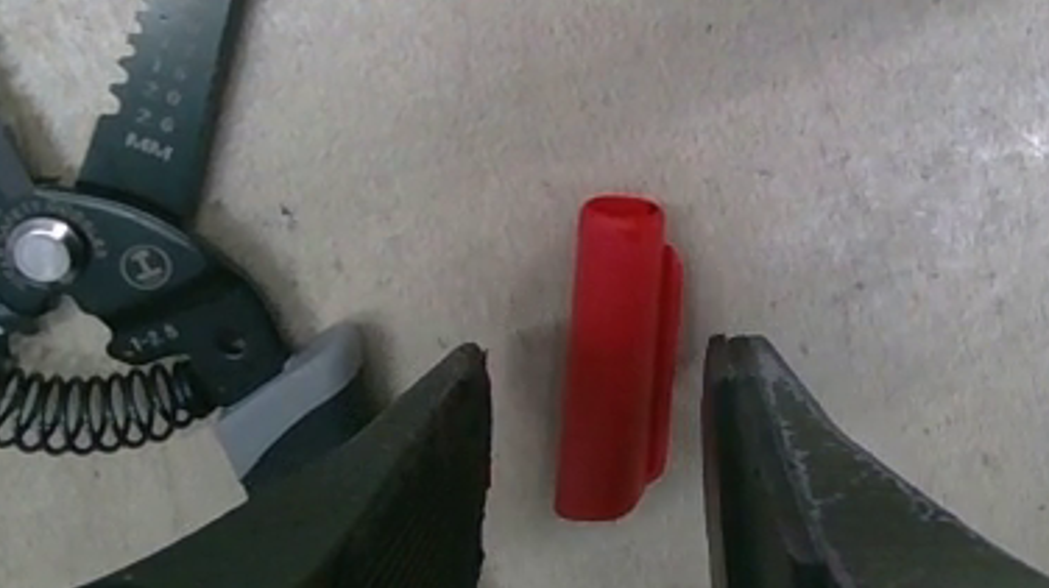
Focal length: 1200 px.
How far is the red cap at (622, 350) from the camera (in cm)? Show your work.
Physical size: about 4.3 cm
Edges: (607, 520), (636, 195)
Size in pixels = sqrt((636 - 607)^2 + (520 - 195)^2) = 326 px
Distance from the camera = focal length * physical size / size in pixels = 1200 * 4.3 / 326 = 15.8 cm
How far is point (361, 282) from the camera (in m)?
0.157
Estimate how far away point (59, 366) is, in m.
0.152
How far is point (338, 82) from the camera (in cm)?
15.0
